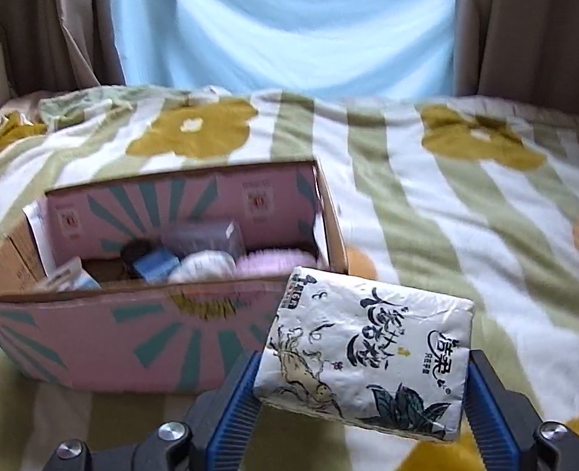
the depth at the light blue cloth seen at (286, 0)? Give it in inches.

37.2

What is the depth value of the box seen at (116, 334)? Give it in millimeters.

231

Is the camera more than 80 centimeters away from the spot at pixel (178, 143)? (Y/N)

N

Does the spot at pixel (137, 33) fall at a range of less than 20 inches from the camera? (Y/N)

N

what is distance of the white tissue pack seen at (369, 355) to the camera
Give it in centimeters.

10.1

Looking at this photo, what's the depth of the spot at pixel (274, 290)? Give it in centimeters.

21.5

